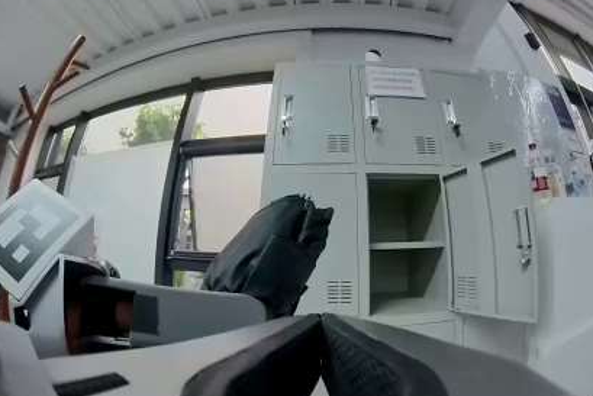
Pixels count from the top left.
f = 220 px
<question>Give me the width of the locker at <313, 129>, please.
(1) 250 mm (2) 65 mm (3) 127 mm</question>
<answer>1</answer>
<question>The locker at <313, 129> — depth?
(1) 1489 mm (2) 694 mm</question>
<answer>2</answer>
